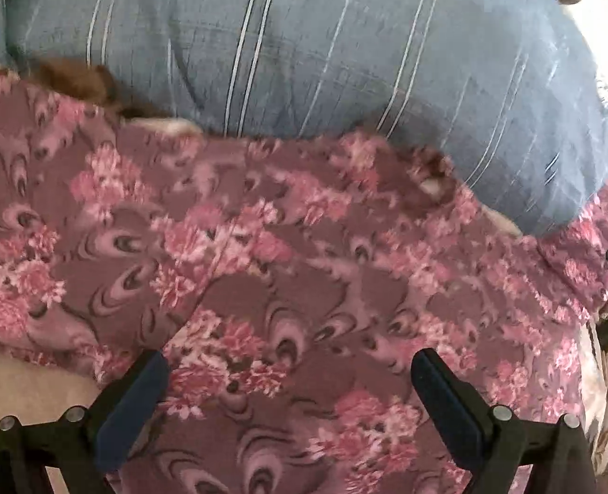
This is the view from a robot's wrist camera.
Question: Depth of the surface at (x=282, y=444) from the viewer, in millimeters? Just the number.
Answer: 99

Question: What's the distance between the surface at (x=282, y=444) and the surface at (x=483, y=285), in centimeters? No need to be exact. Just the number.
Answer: 23

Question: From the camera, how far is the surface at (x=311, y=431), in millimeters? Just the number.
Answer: 105

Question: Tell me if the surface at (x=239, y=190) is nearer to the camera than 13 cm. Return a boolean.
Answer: false

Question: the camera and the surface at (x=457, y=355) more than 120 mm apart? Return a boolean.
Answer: true

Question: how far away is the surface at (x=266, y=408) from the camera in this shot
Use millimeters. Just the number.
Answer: 104

